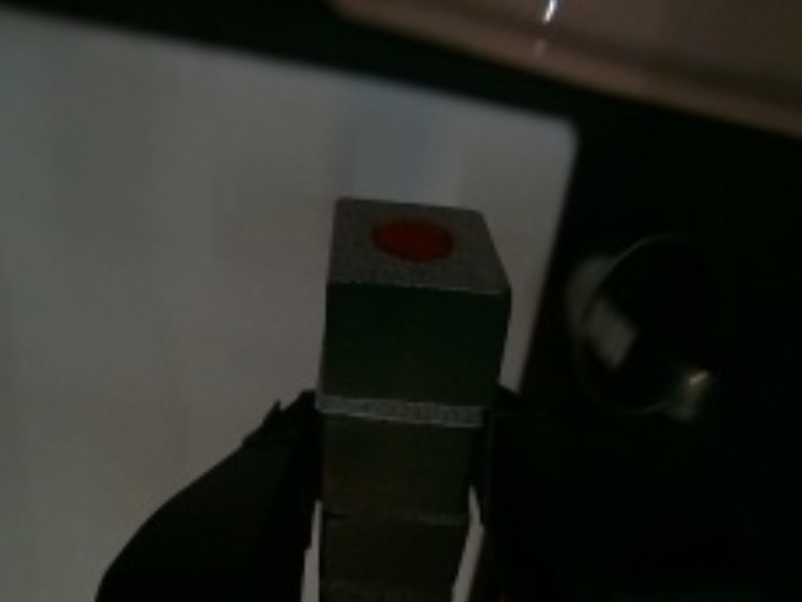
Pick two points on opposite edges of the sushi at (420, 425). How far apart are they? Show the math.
Real span: about 3.5 cm
Opposite edges: (325, 416), (478, 432)
Span in pixels = sqrt((478 - 325)^2 + (432 - 416)^2) = 154 px
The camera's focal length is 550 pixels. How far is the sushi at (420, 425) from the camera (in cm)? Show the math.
Distance = focal length * real span / span in pixels = 550 * 3.5 / 154 = 12.5 cm
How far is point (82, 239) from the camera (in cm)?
23.7
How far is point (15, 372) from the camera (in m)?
0.260
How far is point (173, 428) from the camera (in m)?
0.268
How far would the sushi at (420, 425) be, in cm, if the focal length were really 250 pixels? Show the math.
Distance = focal length * real span / span in pixels = 250 * 3.5 / 154 = 5.7 cm
